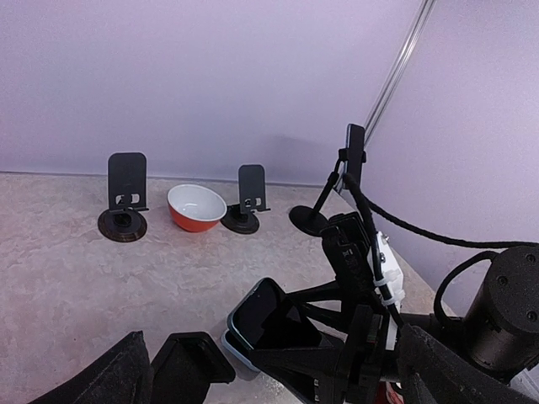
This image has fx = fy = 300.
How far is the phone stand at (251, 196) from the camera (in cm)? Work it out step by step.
True size ≈ 14.9 cm
Endpoints: (239, 232), (262, 165)
Apparent size = √((262 - 239)² + (232 - 165)²) = 71 px
Distance from the camera = focal length · true size / apparent size = 300 · 14.9 / 71 = 63.0 cm
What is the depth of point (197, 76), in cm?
60.1
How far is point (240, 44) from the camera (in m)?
0.600
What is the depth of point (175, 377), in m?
0.112
